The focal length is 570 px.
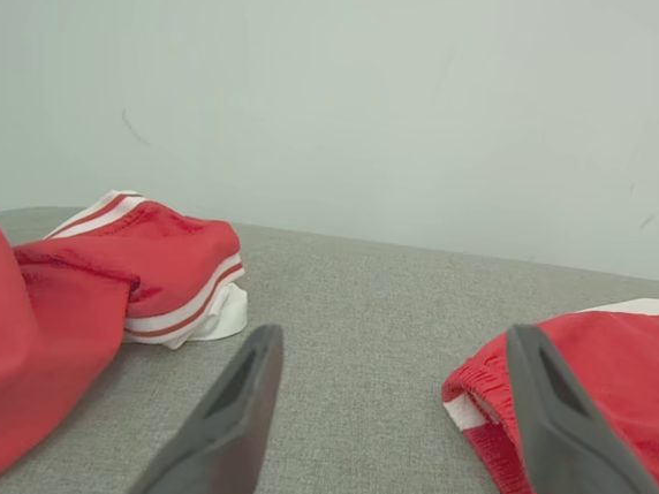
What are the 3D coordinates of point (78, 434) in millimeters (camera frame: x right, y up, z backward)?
(-105, -79, -242)

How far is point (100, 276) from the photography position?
0.273 meters

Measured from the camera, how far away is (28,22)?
573 millimetres

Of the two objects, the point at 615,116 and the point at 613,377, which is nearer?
the point at 613,377

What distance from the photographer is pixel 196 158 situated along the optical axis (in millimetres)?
610

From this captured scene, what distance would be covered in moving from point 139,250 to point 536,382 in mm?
233

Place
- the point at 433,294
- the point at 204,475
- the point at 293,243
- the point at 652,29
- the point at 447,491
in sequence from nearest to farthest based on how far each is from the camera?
the point at 204,475
the point at 447,491
the point at 433,294
the point at 293,243
the point at 652,29

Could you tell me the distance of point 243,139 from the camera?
0.597 meters

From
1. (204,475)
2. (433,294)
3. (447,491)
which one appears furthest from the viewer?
(433,294)

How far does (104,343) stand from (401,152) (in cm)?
40.9

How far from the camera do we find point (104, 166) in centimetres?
62.4

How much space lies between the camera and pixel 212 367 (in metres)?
0.283

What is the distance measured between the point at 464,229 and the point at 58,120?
43.9cm

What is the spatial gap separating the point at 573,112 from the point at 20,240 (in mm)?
502

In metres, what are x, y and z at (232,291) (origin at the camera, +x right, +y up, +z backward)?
(-0.052, -0.025, -0.313)

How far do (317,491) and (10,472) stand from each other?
0.119 meters

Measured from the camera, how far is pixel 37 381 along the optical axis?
8.57 inches

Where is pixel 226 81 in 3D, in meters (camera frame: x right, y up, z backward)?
(-0.099, 0.162, -0.576)

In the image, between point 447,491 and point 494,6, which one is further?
point 494,6

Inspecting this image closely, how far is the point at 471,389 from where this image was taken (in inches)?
9.31

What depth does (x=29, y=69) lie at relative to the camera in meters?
0.591

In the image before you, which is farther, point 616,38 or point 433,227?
point 433,227

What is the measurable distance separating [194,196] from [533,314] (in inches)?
15.79
